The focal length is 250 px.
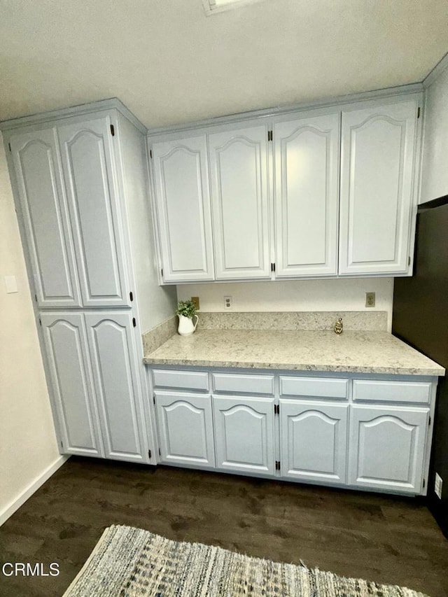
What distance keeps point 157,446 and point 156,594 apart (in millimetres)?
744

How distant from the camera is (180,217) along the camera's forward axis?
1833 millimetres

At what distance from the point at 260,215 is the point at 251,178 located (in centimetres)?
25

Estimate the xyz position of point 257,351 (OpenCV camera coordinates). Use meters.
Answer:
(0.22, 0.35, 1.68)

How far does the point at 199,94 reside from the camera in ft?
4.80

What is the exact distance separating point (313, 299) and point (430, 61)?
1.45 metres

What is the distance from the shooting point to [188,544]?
1351 mm

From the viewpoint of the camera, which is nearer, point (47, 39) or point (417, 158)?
point (47, 39)

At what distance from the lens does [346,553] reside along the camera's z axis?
128cm

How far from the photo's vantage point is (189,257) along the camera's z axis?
187cm

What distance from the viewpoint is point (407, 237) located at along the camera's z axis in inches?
62.3

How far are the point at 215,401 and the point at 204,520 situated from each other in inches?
25.7

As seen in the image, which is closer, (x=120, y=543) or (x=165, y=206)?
(x=120, y=543)

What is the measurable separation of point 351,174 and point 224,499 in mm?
2196

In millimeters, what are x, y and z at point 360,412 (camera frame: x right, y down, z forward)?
(794, 662, 1474)

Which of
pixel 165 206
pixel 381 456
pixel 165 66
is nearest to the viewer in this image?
pixel 165 66

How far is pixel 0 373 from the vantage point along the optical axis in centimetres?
159

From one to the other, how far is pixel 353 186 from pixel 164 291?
1510mm

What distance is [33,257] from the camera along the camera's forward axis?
5.65 feet

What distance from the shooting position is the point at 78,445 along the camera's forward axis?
191 centimetres

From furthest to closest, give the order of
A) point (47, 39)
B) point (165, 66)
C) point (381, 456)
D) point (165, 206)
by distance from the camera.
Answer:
point (165, 206), point (381, 456), point (165, 66), point (47, 39)

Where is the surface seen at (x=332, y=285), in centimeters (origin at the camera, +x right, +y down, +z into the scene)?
(84, -10, 197)

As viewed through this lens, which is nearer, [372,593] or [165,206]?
[372,593]
